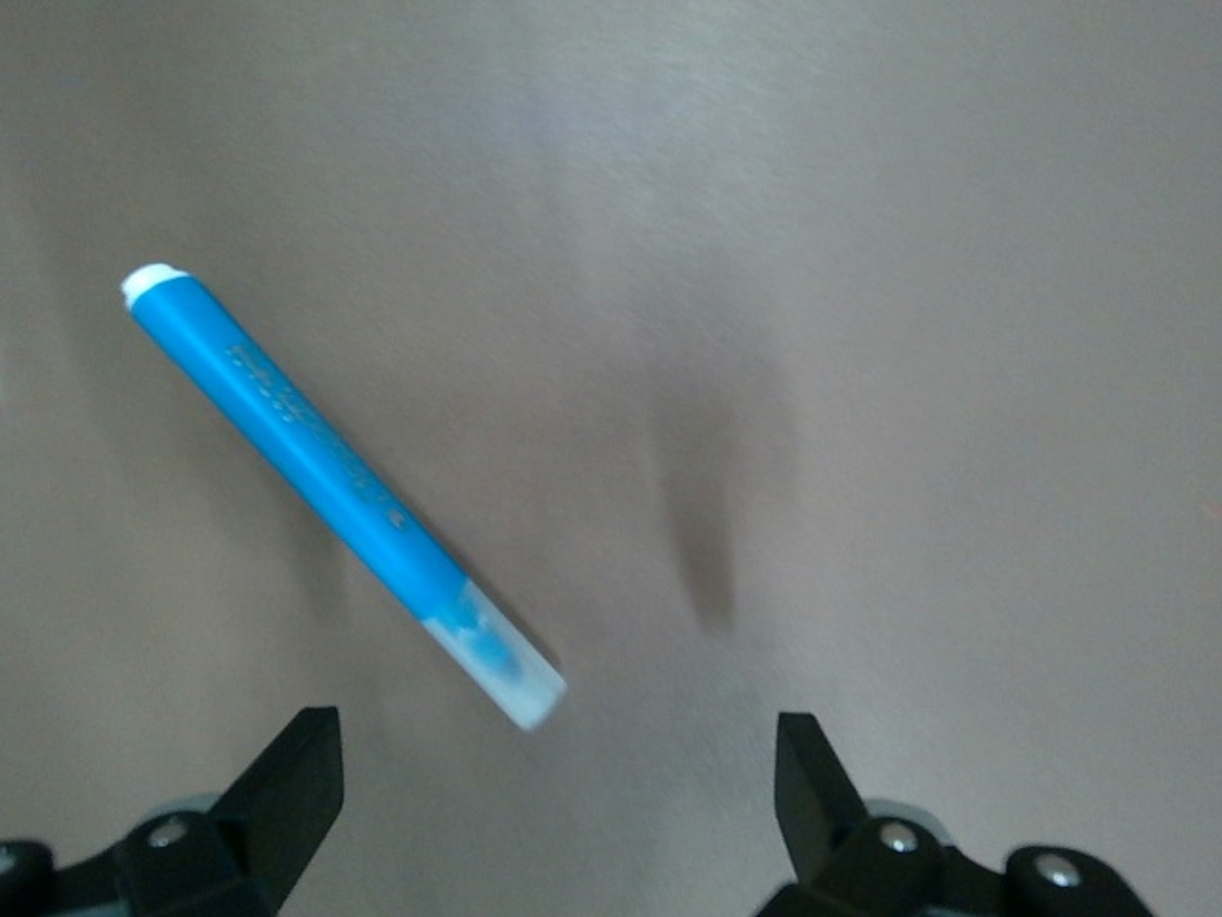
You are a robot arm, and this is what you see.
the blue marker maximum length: 0.13 m
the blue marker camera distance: 0.16 m
